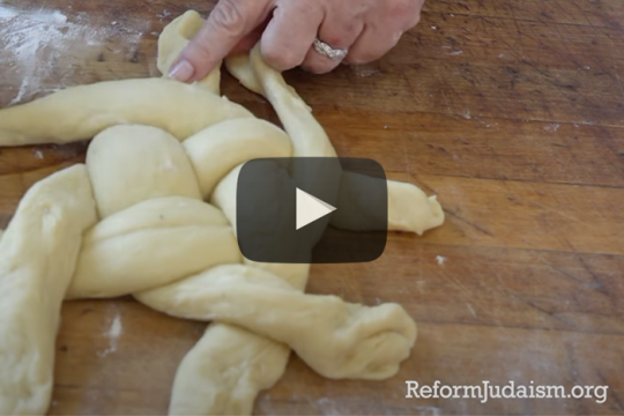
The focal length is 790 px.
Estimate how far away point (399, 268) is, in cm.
44.7
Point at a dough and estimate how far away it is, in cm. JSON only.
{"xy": [287, 317], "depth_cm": 39.3}
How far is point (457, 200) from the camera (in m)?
0.477
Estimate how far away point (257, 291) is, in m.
0.394
